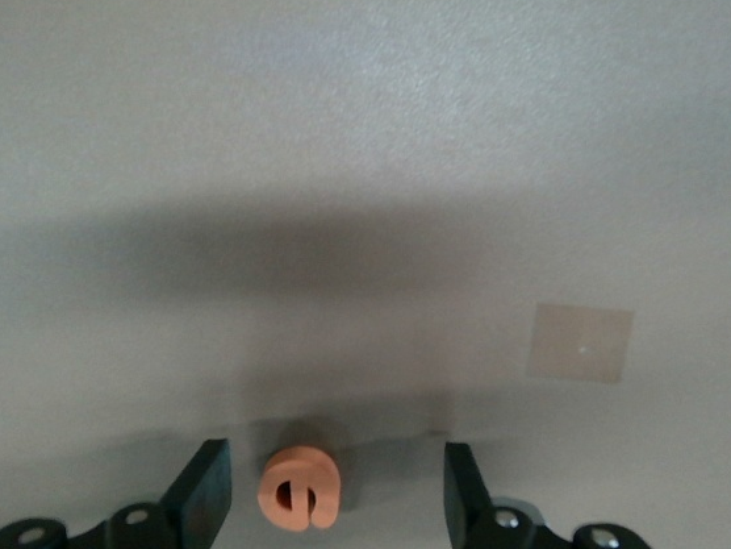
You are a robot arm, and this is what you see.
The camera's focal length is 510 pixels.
What's the difference between how far point (23, 482) is and how far point (200, 540) is from the camera? I need it in inches.
Answer: 1.5
Please give distance of point (368, 449) from point (87, 385). I need it in inches.
Answer: 3.6
I'd like to know the distance between point (443, 303) and point (23, 482). I need it in inches.
Answer: 5.9
Tell me the distance from the viewpoint to point (155, 429). I need it in inches.
Answer: 6.4
Tell me how far into the scene point (87, 385) sits, measured from the camera. I need it in inches.
Answer: 6.3
From the camera, how far is point (368, 449)? I need it in inches.
Answer: 6.4
what depth is point (443, 303) at
I need it in inches.
Answer: 6.0
what depth is point (199, 327) at
I need it in inches.
Answer: 6.1
